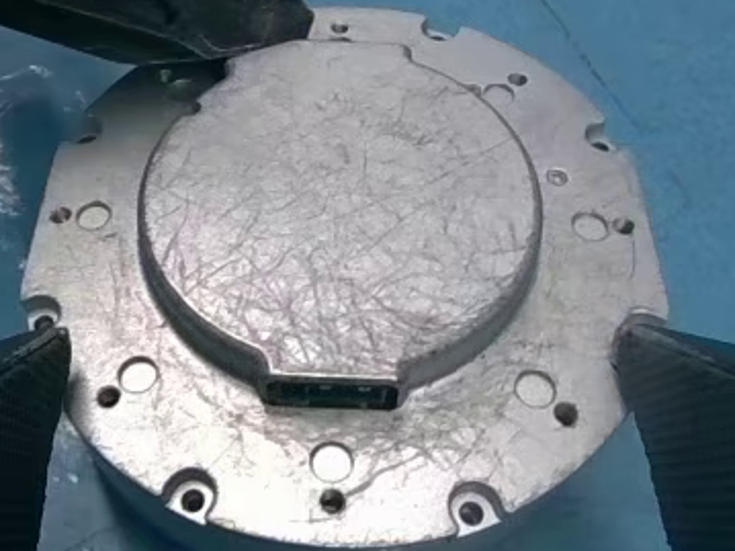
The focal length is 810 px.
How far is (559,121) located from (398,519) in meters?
0.07

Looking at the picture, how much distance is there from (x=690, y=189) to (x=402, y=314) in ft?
0.34

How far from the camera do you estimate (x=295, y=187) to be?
111 millimetres

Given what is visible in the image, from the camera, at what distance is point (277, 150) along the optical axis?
0.375 ft

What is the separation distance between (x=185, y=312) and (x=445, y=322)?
0.03 metres

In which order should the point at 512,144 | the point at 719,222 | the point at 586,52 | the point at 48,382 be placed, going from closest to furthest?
the point at 48,382, the point at 512,144, the point at 719,222, the point at 586,52

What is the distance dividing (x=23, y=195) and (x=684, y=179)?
14.1 centimetres

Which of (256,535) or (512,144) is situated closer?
(256,535)

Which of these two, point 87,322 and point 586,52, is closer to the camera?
point 87,322

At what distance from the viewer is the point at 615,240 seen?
118 mm

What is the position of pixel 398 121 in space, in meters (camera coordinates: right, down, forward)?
(0.004, -0.022, 0.119)

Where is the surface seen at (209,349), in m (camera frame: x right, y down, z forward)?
(-0.020, 0.009, 0.101)

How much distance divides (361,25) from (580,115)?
0.126 ft

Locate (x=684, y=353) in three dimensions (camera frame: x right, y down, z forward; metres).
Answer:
(0.034, 0.008, 0.093)

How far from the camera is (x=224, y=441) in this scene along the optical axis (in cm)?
9.6

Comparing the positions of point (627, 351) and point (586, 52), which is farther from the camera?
point (586, 52)

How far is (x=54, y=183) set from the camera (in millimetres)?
114

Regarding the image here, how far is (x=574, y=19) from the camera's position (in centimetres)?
20.8

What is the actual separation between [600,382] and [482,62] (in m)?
0.06

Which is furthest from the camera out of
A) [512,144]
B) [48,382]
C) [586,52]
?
[586,52]

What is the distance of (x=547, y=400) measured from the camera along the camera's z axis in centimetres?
10.3

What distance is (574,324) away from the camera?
0.359 ft

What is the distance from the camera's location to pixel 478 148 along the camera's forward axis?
117mm
